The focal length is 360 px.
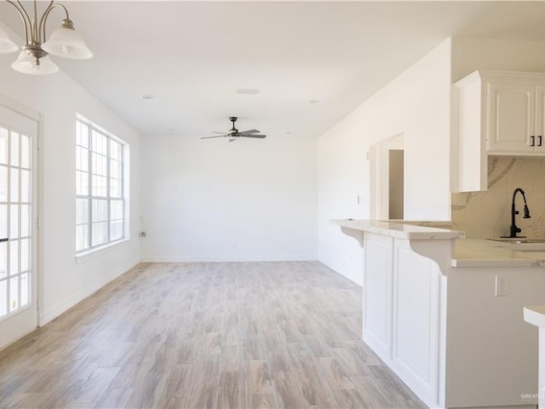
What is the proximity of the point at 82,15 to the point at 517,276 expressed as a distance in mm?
3626

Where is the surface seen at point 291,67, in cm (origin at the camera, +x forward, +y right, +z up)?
(403, 21, 152)

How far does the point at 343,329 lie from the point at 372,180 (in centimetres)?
237

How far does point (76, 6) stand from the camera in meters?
2.78

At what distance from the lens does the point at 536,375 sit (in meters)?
2.13

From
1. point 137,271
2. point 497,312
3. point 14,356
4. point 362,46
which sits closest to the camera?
point 497,312

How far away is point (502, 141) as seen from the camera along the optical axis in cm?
306

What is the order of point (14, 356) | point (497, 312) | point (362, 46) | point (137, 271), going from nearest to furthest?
point (497, 312) → point (14, 356) → point (362, 46) → point (137, 271)

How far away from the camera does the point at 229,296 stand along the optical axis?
5.03 metres

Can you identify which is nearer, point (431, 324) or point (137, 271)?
point (431, 324)

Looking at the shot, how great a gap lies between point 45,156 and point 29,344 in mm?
1887

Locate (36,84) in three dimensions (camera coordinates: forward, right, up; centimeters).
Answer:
(368, -240, 123)

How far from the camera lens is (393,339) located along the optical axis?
8.94 ft

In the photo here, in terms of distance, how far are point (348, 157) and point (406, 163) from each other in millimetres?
2102

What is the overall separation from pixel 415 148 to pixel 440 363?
8.03ft

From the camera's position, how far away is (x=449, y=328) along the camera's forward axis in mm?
2095

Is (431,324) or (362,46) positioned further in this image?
(362,46)

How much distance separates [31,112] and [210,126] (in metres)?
3.72

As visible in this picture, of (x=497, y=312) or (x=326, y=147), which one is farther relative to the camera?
(x=326, y=147)

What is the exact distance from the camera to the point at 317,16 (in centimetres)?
296

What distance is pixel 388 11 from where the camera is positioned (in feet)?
9.46

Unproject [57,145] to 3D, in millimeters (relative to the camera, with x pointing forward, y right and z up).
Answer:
(4114, -2453, 672)

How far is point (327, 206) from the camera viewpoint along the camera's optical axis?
7.54 meters
